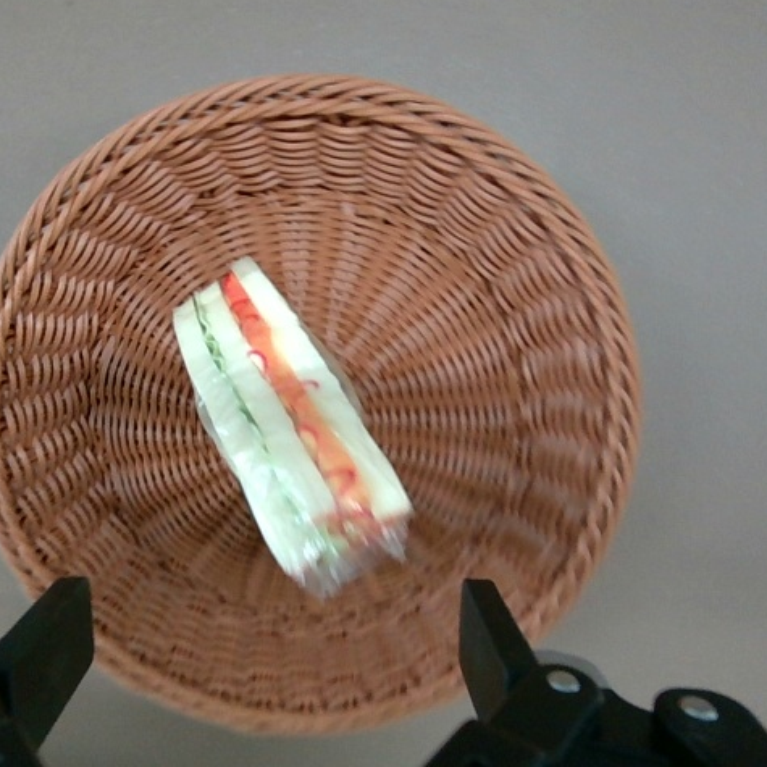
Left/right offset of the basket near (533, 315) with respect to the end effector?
Looks like 109 millimetres to the right.
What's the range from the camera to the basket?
Approximately 292 millimetres.
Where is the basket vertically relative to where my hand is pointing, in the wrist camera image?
Jog 64 millimetres up.
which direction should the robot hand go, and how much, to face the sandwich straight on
0 millimetres to the right and 27 millimetres up, then it's aligned.
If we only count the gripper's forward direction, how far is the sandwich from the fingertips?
The sandwich is 66 millimetres ahead.
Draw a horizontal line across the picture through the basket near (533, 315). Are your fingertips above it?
No.
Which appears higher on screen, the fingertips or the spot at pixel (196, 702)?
In the frame, the fingertips appear higher than the spot at pixel (196, 702).
